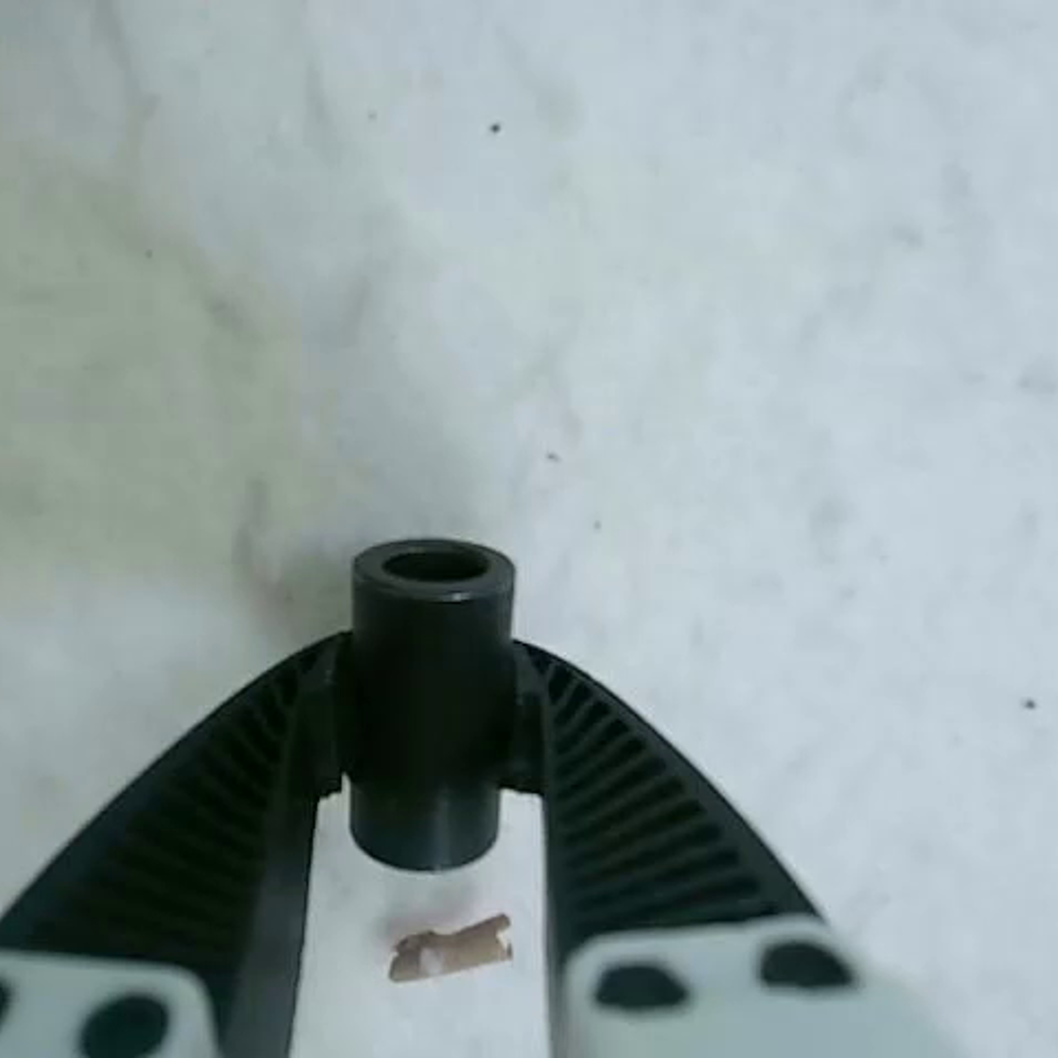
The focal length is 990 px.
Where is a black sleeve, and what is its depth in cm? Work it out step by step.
Pixel: (433, 686)
Endpoints: (428, 538), (428, 869)
Apparent span = 869 - 538 = 331 px
Actual span ≈ 4.1 cm
Depth = focal length · actual span / apparent span = 990 · 4.1 / 331 = 12.3 cm
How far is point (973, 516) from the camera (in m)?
0.14
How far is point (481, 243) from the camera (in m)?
0.12
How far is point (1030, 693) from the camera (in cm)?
14.4
